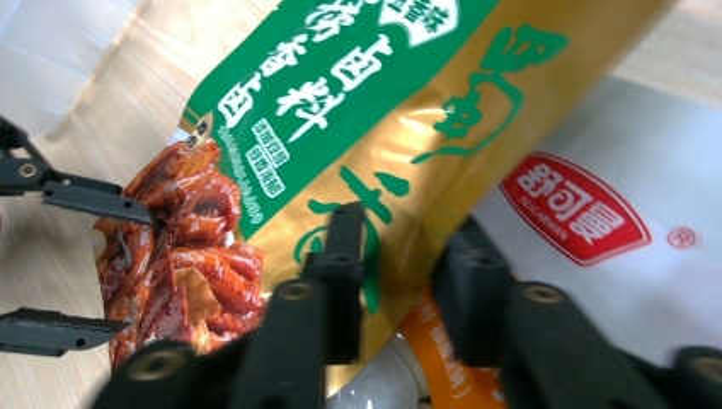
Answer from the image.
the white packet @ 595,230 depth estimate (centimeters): 9.5
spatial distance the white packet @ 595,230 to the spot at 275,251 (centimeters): 9.3
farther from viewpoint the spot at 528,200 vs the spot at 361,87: spot at 361,87
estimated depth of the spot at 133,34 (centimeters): 23.0
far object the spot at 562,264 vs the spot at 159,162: spot at 159,162
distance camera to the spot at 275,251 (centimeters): 12.2
